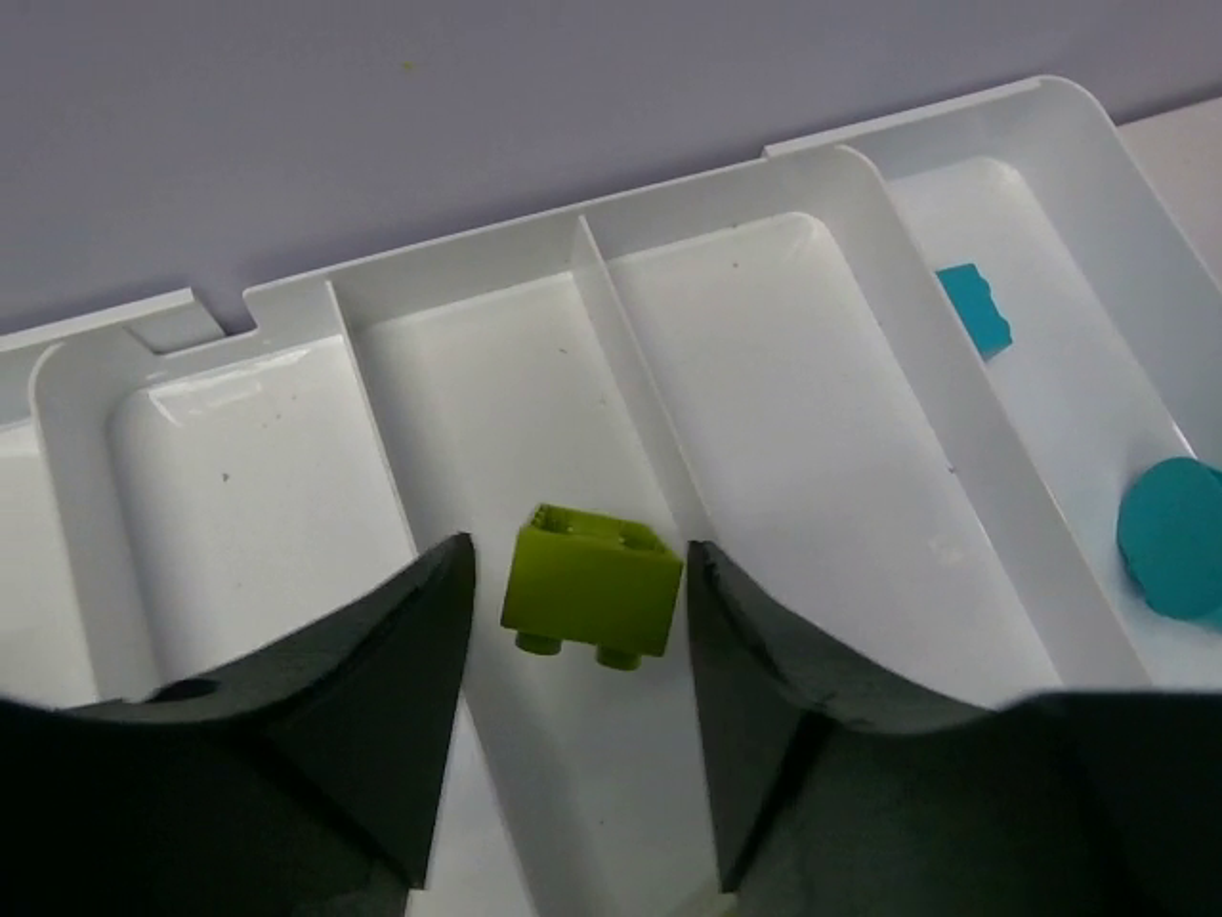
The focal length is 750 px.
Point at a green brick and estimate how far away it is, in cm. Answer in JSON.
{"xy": [592, 577], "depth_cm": 13.6}
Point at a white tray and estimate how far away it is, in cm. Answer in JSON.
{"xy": [728, 354], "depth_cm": 26.3}
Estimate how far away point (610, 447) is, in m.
0.247
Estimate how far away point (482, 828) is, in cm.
20.8
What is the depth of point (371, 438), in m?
0.238
